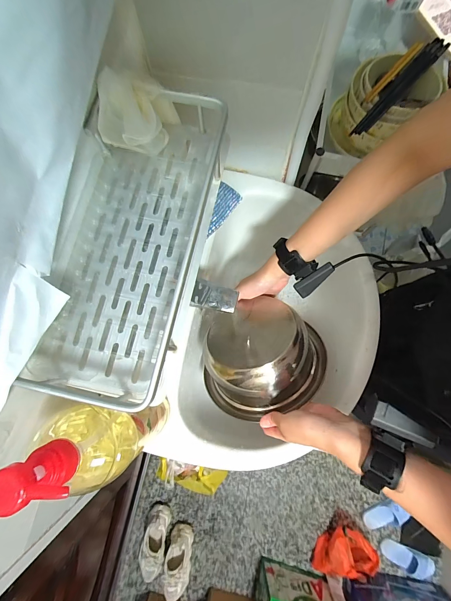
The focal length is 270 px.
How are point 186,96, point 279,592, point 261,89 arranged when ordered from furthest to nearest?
point 279,592
point 261,89
point 186,96

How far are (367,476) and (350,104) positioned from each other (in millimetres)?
570

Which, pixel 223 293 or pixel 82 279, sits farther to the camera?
pixel 223 293

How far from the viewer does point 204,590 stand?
1217mm

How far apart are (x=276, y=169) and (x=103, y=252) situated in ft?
1.158

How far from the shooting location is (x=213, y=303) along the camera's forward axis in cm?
40.6

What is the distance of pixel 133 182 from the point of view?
0.318 meters

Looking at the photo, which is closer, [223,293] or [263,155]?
[223,293]

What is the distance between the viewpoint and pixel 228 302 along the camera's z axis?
0.406 m

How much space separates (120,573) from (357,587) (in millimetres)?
1048

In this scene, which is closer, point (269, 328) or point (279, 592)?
point (269, 328)

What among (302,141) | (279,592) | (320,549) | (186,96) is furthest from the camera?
(320,549)

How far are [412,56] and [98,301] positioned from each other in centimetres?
61.3

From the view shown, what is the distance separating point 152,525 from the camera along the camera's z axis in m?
1.186

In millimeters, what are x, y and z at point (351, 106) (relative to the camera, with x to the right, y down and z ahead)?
(220, -338, 479)

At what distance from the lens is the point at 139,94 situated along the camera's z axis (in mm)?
284

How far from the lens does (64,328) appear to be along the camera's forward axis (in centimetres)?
28.4

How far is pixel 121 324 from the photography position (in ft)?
0.936

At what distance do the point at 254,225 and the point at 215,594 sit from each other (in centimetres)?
155.6

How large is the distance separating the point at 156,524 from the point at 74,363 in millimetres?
1304

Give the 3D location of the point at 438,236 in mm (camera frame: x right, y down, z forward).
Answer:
(809, -244, 1044)

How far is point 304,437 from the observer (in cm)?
35.2

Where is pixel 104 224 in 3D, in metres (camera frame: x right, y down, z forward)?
(-0.134, -0.085, 0.305)
